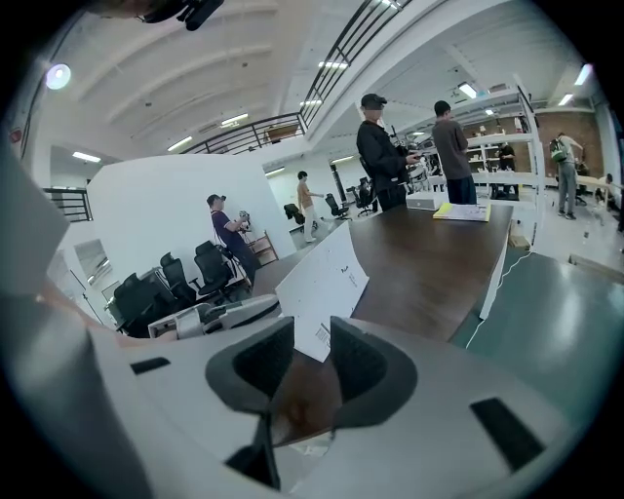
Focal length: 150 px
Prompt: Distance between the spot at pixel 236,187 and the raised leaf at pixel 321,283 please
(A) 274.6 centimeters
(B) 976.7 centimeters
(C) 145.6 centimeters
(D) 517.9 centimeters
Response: A

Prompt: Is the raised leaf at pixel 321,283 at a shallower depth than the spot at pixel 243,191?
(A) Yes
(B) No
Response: A

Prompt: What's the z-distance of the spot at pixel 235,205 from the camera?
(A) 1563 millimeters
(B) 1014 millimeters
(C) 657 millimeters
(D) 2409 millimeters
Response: D

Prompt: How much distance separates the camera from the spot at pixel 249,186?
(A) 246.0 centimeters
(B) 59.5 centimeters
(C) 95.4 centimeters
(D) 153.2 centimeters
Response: A

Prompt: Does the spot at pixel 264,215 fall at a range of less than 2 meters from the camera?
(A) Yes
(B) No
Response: B

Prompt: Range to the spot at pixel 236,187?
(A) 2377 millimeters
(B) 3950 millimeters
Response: A

